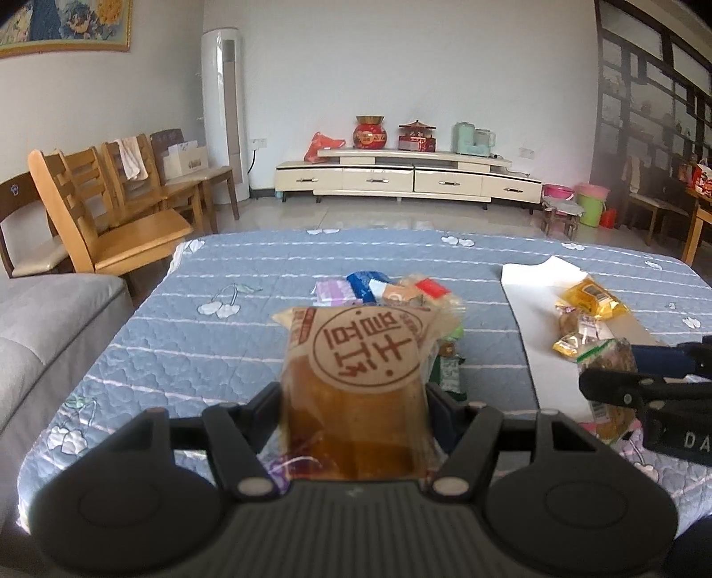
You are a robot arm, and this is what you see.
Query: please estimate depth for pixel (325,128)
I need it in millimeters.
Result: Estimated at 2382 millimeters.
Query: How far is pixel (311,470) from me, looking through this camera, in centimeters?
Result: Looks like 10.6 centimeters.
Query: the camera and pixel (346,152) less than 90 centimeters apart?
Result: no
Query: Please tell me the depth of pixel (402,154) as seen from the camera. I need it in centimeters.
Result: Its depth is about 225.2 centimeters.
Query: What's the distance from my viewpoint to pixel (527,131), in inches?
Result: It's roughly 86.9 inches from the lens.
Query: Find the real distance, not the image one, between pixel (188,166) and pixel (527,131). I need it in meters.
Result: Somewhere around 2.599 meters.
